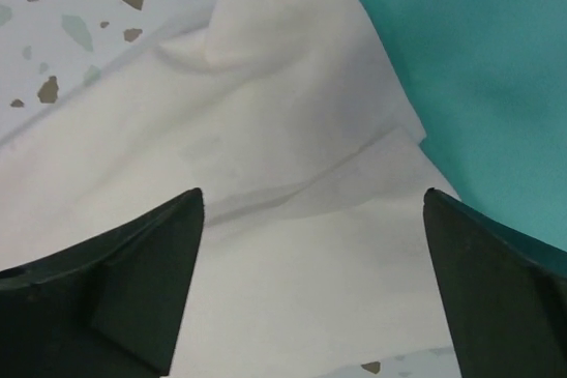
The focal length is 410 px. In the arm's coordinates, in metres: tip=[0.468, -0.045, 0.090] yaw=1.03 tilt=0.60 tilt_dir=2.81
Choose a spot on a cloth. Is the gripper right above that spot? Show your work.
Cloth: pixel (274, 109)
Going straight down, the gripper lands at: (330, 152)
Error right in the picture ≈ -0.029 m
Error up in the picture ≈ 0.021 m
Picture right, in the arm's axes = (cos(yaw), sin(yaw)) = (cos(1.03), sin(1.03)) = (0.515, 0.857)
Picture up, in the arm's axes = (-sin(yaw), cos(yaw)) = (-0.857, 0.515)
Move = error right × picture right + error up × picture up = -0.029 × (0.515, 0.857) + 0.021 × (-0.857, 0.515) = (-0.033, -0.014) m
Goal = tip + move = (0.468, -0.045) + (-0.033, -0.014) = (0.435, -0.059) m
Distance to move = √((-0.033)² + (-0.014)²) = 0.036 m
Lined up (within 0.02 m)? 0.036 ≥ 0.02, so no
